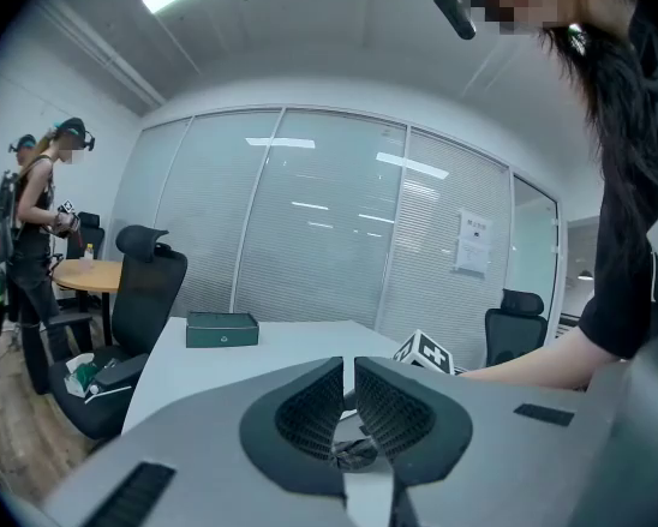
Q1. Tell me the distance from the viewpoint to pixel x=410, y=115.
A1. about 48.8 in

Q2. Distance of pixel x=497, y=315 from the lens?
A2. about 33.1 in

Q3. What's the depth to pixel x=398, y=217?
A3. about 48.0 in

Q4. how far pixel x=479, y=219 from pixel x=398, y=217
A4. about 28.3 in

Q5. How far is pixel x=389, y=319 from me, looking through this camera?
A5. about 47.2 in

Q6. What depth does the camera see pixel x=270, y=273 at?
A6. about 50.1 in

